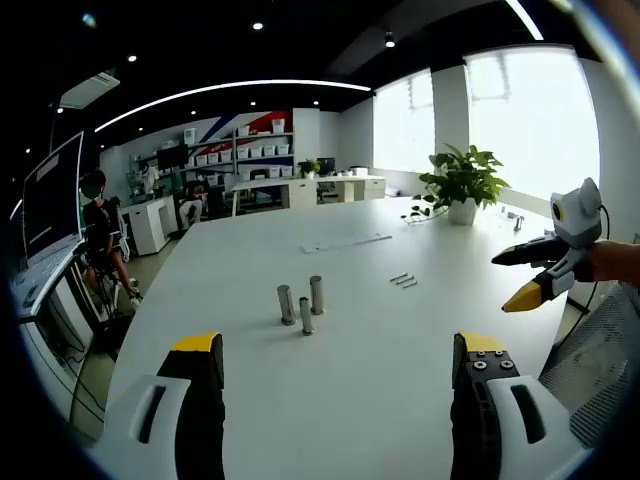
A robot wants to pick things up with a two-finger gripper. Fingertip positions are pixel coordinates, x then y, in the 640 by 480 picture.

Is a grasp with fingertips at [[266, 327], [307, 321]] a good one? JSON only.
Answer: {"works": false, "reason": "misses"}

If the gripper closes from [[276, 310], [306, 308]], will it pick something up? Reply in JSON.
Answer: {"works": false, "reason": "blocked"}

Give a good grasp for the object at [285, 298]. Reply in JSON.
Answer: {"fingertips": [[271, 306], [300, 304]]}

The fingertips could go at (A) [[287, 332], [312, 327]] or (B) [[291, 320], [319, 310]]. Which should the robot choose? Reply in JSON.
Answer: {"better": "B", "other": "misses"}

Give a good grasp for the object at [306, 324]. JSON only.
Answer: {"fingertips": [[294, 317], [317, 314]]}

